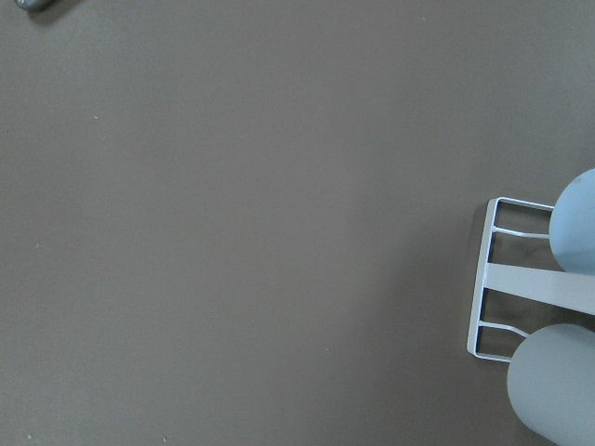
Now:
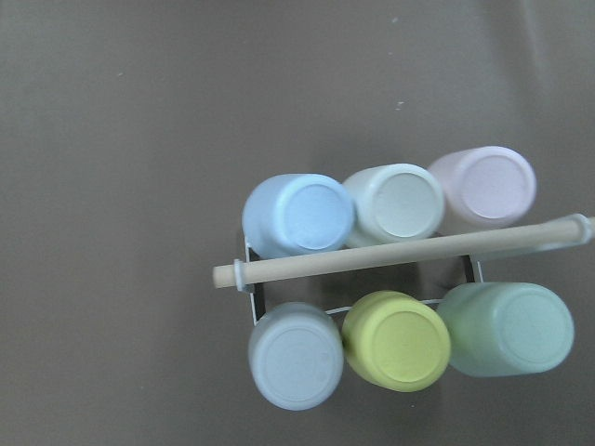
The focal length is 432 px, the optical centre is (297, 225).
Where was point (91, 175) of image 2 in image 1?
[331, 89]
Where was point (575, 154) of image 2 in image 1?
out of view
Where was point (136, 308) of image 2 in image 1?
[343, 261]
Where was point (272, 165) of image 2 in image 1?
[542, 145]
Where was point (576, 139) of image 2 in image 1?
out of view
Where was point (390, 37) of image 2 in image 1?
out of view
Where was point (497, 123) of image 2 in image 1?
out of view
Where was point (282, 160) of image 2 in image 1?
[555, 142]
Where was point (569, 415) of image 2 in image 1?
out of view
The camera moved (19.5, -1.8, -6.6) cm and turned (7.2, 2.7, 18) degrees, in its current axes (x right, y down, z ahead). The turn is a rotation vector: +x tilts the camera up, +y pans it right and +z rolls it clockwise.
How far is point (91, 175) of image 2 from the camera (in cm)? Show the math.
In image 1: (331, 89)
Lens distortion: small
With the camera's turn undone = (331, 89) rotated by (-7.2, -2.7, -18) degrees = (276, 145)
Shift in x = 276 - 91 = 185 px
Pixels from centre = 276 - 297 = -21 px
Depth = (focal length · move right - pixels from centre · move ahead) / shift = (432 · 19.5 - (-21) · (-6.6)) / 185 = (8424 - 138.6) / 185 = 8285.4 / 185 = 44.8 cm
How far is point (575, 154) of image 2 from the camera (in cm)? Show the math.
In image 1: out of view, so can't triangulate
Depth by eye ≈ 46.9 cm
